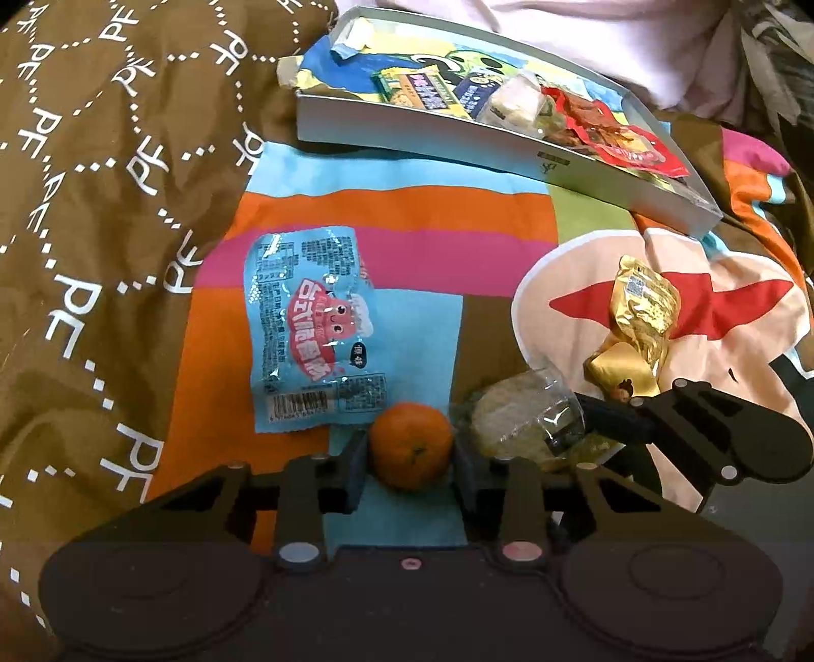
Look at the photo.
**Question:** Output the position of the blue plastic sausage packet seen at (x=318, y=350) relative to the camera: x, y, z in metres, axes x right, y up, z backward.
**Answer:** -0.040, 0.000, -0.160

